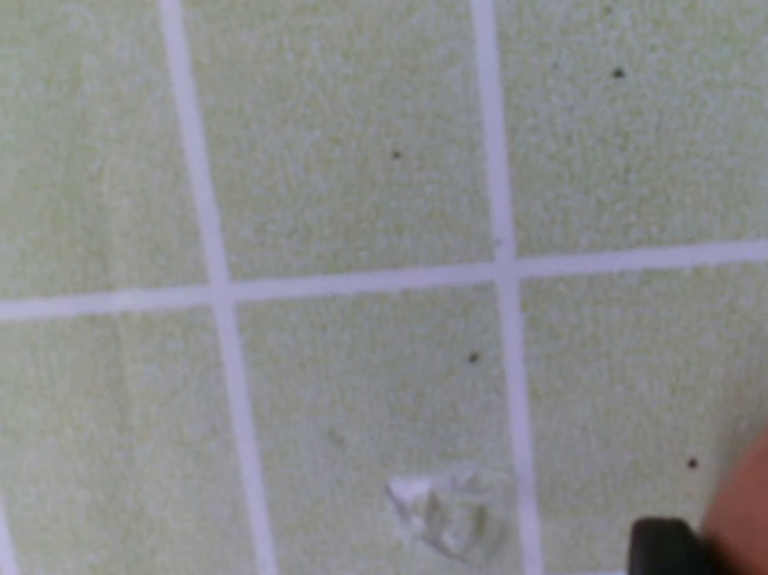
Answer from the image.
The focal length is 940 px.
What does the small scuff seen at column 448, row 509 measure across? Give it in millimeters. 17 mm
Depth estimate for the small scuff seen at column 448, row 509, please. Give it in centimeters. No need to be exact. 14 cm
